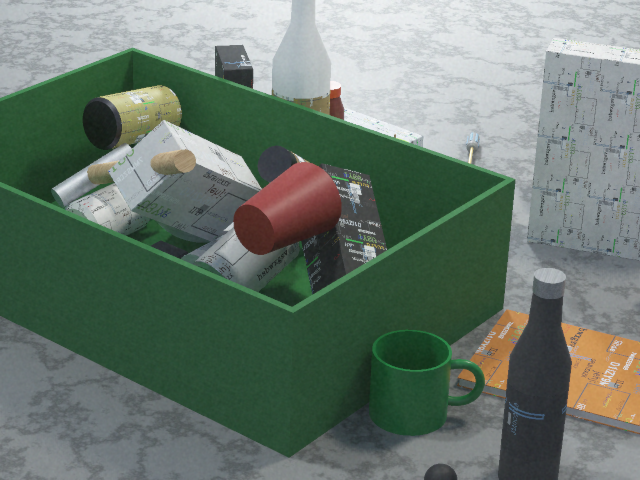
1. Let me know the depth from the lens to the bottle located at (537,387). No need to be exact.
1.6 meters
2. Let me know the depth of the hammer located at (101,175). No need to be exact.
2.0 meters
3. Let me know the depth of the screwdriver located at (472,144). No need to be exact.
2.3 meters
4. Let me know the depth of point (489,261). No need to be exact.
1.9 meters
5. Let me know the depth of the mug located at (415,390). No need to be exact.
1.7 meters
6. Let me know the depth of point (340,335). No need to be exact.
1.7 meters
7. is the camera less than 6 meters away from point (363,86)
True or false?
true
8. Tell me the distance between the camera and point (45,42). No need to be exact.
2.7 meters
